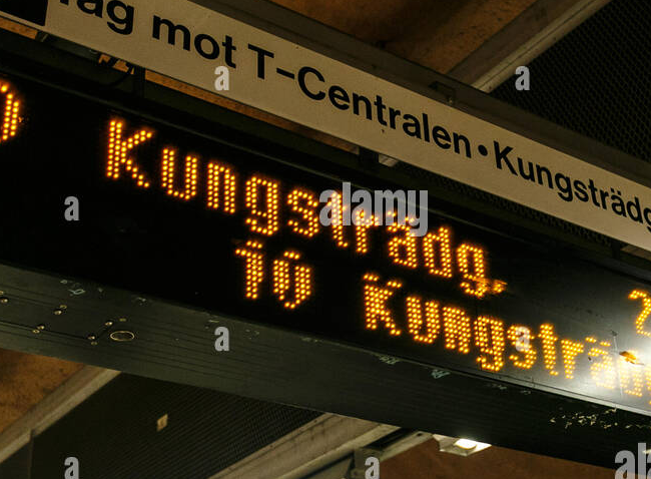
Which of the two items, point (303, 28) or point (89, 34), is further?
point (303, 28)

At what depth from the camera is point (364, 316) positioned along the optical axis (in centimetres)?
261

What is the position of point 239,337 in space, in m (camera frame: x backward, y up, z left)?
(-2.47, -0.22, 0.20)

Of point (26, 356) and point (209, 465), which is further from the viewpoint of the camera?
point (26, 356)

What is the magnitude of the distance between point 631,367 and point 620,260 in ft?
1.28

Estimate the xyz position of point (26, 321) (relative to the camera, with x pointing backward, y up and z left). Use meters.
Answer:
(-2.36, -0.18, 0.65)

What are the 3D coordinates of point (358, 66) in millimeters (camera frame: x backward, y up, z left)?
(-2880, 463, -88)

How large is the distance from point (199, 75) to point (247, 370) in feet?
2.34

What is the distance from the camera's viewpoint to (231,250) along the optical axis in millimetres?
2475

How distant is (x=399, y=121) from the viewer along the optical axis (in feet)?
9.28

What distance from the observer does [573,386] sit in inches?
113

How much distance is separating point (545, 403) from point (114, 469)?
13.8ft

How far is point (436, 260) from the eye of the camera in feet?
9.38

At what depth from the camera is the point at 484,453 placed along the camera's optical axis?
345 inches

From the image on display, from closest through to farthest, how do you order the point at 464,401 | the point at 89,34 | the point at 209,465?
1. the point at 89,34
2. the point at 464,401
3. the point at 209,465

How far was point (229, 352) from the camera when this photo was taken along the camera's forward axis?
2530 millimetres

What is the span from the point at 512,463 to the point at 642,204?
5.71 m

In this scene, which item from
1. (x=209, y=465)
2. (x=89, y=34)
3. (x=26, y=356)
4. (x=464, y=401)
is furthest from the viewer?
(x=26, y=356)

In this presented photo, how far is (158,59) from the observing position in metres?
2.45

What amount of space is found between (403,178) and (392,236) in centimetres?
22

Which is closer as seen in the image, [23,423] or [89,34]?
[89,34]

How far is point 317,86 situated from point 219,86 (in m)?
0.30

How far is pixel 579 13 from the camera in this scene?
425cm
